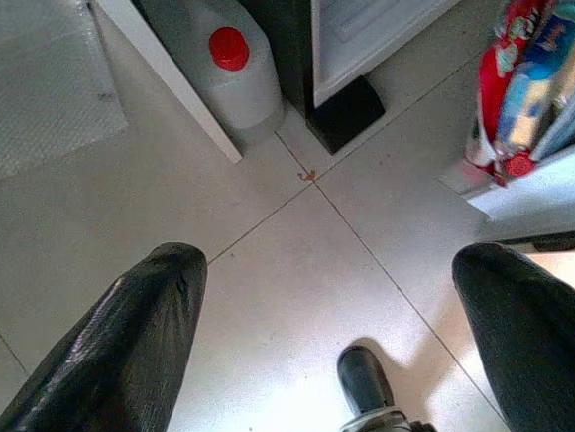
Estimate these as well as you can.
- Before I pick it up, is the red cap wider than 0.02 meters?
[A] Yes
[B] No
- A
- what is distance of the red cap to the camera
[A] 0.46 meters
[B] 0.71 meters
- A
